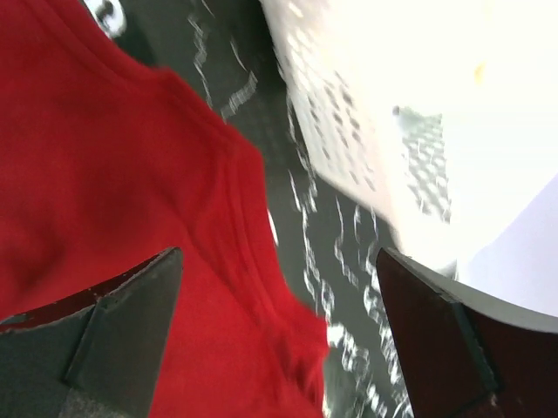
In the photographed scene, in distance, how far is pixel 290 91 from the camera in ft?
0.706

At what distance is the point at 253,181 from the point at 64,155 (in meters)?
0.104

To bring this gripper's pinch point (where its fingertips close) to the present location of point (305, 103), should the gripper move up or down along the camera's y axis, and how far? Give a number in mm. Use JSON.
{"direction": "up", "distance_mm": 85}

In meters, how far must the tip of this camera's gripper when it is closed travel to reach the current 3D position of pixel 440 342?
0.075

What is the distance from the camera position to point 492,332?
0.069 metres

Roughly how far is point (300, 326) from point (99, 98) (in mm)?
205

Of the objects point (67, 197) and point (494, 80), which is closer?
point (67, 197)

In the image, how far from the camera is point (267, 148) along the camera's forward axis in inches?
8.81

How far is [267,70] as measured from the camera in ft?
0.699

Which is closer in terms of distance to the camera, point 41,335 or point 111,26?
point 41,335

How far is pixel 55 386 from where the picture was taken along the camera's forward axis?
67mm

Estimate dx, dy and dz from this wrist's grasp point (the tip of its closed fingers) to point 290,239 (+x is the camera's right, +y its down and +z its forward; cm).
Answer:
(0.8, 0.0, 9.8)

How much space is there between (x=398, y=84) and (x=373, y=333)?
221 mm

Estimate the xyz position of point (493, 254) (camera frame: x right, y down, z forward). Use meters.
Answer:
(0.249, 0.049, 0.398)

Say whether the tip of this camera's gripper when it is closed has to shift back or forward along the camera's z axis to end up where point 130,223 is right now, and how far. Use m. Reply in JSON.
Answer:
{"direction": "forward", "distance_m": 0.031}

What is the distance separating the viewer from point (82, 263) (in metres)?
0.171

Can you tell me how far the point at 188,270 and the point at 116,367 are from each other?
0.372 feet

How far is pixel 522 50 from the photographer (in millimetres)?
260

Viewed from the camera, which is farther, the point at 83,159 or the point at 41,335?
the point at 83,159

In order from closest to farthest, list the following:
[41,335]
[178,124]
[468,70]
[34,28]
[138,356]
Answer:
[41,335]
[138,356]
[34,28]
[178,124]
[468,70]

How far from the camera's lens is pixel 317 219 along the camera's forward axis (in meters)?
0.258

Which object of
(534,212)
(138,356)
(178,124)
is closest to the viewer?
(138,356)

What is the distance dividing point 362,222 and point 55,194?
21.5 cm

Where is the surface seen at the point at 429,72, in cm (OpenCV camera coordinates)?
(10.0, -9.6, 23.1)

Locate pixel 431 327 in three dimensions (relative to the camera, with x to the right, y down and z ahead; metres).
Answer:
(0.043, 0.033, 0.098)

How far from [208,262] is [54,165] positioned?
9.6cm

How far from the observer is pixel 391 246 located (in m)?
0.312
